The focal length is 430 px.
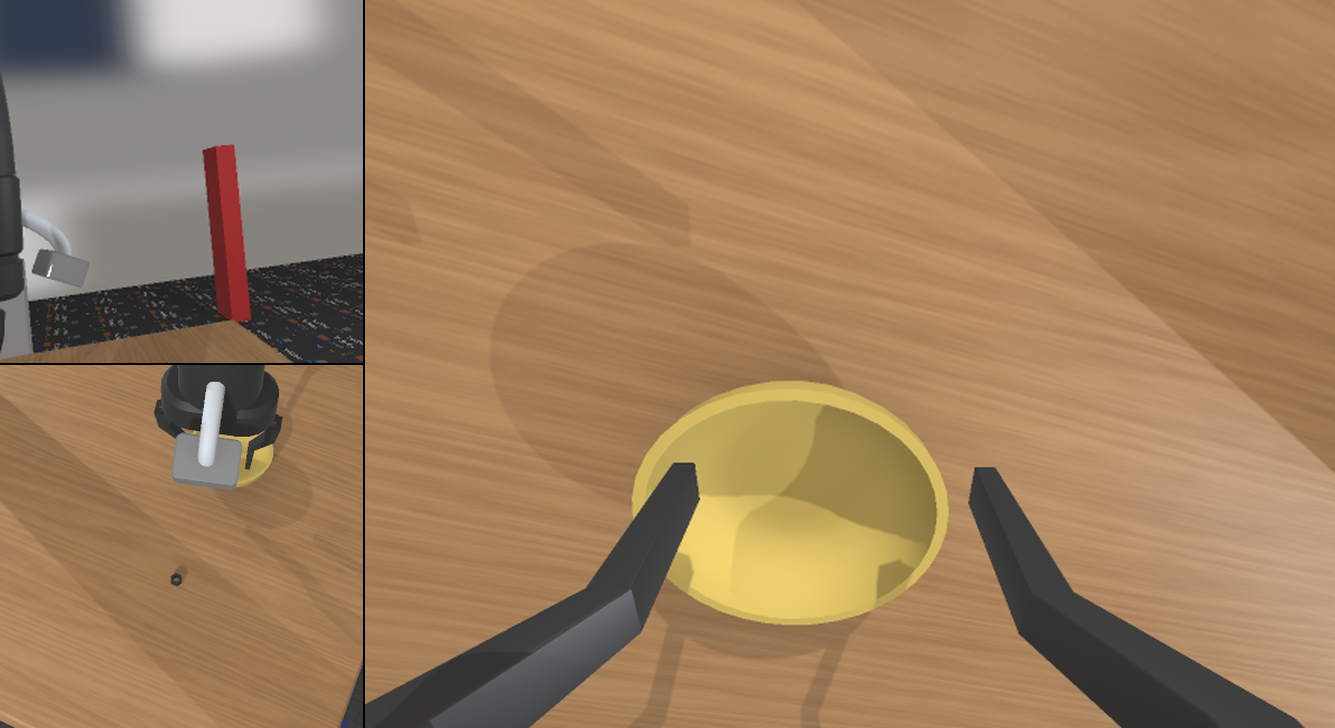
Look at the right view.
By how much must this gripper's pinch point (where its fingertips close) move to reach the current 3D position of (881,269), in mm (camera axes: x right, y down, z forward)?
(11, -48, 20)

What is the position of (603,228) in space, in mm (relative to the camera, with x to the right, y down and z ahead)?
(-58, -32, 102)

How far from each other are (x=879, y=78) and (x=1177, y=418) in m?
0.126

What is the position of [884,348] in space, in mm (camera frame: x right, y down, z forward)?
(9, -4, 118)

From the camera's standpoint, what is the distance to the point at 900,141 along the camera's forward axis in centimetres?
9.6

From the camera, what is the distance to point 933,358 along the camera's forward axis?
0.392ft

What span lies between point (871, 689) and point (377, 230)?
0.228 m

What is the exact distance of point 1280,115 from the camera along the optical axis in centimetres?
9.6

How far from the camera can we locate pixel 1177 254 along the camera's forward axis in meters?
0.109

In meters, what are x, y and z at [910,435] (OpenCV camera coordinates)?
(0.014, 0.017, 0.102)

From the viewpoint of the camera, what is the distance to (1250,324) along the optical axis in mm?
117

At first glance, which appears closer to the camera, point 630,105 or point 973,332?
point 630,105

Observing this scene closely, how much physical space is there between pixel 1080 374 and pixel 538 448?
0.161 meters

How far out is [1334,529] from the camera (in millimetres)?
153

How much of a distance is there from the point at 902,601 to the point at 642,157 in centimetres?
16.5

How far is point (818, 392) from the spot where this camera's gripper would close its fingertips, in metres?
0.020

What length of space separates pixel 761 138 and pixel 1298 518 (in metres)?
0.210

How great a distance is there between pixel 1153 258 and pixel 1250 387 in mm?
56

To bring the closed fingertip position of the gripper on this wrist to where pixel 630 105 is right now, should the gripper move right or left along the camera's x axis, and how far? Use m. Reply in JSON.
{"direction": "left", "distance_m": 0.044}

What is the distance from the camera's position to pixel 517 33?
0.281 feet

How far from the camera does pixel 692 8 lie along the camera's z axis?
0.085m

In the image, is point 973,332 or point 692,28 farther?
point 973,332

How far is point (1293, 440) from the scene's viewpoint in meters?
0.135
